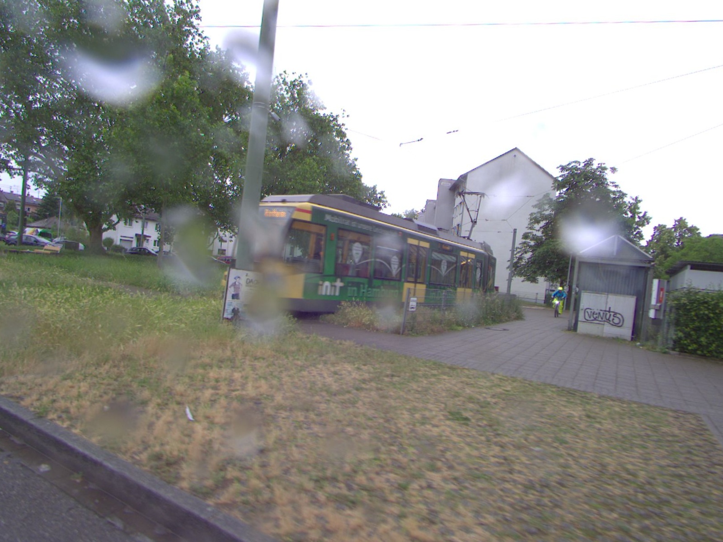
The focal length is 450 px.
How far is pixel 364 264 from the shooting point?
13251 millimetres

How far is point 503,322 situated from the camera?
691 inches

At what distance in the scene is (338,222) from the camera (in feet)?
40.0

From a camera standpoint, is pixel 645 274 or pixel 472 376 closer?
pixel 472 376

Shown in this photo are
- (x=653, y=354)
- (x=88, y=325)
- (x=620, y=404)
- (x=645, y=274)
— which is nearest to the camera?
(x=88, y=325)

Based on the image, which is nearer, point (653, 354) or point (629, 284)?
point (653, 354)

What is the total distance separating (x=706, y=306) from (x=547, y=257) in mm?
29349

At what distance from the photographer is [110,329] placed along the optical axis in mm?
5664

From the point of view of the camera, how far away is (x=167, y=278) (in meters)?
16.0

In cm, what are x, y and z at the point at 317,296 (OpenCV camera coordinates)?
(-117, 67, 1182)

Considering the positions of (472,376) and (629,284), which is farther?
(629,284)

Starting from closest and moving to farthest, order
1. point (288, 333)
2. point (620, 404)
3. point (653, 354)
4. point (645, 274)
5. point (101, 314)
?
1. point (620, 404)
2. point (101, 314)
3. point (288, 333)
4. point (653, 354)
5. point (645, 274)

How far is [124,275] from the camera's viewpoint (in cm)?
1684

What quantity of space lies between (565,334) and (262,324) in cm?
1016

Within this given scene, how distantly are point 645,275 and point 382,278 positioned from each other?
8.38 m

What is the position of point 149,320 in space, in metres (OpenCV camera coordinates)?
(-3.54, 0.79, 7.40)

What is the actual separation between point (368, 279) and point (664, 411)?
8.52m

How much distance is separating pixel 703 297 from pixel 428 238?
26.5 feet

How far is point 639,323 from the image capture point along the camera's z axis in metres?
14.2

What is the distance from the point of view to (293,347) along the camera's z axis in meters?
7.26

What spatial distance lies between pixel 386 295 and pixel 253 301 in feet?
22.4

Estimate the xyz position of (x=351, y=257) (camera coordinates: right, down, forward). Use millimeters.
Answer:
(-304, -359, 12711)

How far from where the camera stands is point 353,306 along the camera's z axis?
12.2 m
